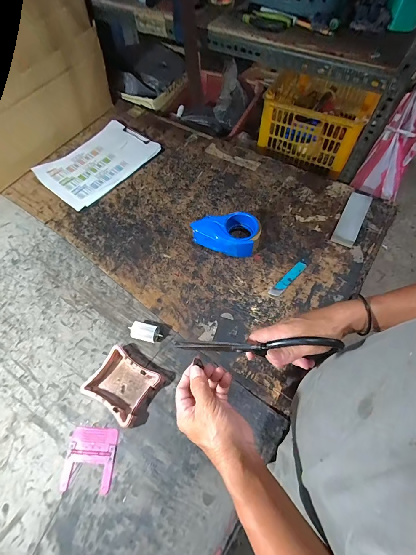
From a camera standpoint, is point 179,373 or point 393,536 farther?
point 179,373

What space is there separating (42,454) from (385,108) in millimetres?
970

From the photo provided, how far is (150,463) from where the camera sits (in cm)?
48.5

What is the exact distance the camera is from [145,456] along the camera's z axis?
0.492m

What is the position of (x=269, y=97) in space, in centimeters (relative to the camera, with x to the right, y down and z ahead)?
(17.1, -50.2, 77.6)

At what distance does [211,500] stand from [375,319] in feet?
1.272

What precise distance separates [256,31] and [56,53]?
1.644 feet

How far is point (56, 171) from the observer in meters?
0.821

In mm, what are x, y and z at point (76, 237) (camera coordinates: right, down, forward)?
(-345, -104, 726)

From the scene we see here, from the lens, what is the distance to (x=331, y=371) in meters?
0.361

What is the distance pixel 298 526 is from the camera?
287 mm

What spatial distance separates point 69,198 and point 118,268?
0.277 metres

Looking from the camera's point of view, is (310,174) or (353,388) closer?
(353,388)

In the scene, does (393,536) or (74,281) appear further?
(74,281)

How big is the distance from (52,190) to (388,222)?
0.904m

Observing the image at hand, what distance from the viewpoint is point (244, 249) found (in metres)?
0.641

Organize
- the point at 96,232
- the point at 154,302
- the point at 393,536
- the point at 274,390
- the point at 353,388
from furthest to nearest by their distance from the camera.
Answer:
the point at 96,232 > the point at 154,302 > the point at 274,390 > the point at 353,388 > the point at 393,536

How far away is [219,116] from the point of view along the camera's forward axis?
3.291 ft

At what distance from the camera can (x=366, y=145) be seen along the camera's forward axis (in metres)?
0.690

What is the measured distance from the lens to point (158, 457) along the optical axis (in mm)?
489

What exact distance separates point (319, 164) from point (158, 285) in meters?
0.659

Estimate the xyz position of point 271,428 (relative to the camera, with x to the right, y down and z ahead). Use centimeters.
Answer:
(11.2, 26.6, 49.1)

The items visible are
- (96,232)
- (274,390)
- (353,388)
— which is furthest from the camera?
(96,232)
